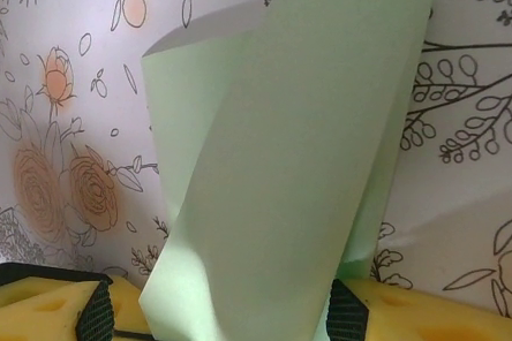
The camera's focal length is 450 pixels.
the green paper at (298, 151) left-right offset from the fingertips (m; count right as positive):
0.013
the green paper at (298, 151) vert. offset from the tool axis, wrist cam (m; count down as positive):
-0.034
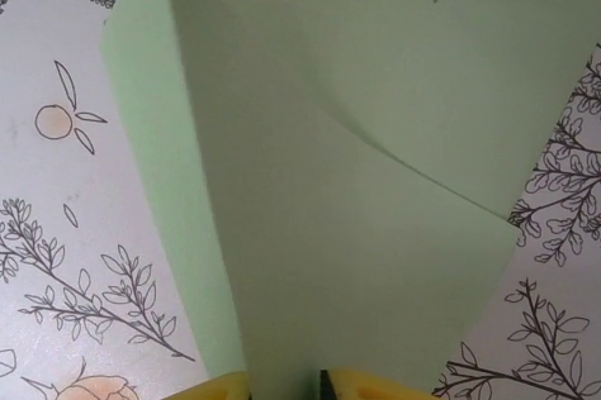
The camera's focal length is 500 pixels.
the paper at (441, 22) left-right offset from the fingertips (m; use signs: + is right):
0.033
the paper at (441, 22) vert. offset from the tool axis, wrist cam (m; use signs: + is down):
-0.062
